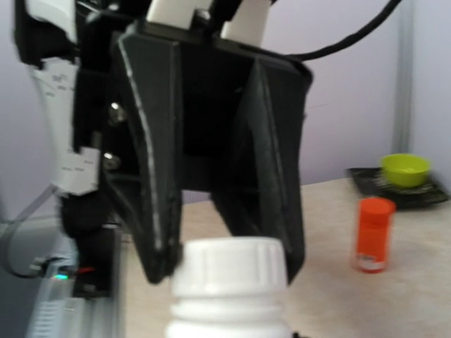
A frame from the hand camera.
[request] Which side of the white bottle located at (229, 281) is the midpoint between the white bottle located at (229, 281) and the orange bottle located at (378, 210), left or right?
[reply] right
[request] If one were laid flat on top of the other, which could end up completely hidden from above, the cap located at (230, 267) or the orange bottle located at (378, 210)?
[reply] the cap
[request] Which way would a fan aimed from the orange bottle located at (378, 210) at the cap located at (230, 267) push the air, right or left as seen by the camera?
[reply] left
